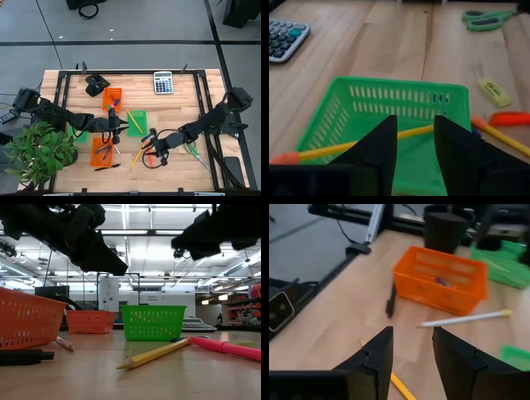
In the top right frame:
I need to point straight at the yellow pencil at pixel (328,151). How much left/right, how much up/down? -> Move the gripper 7 centimetres to the left and 6 centimetres down.
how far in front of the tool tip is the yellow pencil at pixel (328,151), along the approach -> About 5 centimetres.
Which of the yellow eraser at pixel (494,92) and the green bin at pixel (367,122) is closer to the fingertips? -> The green bin is nearer.
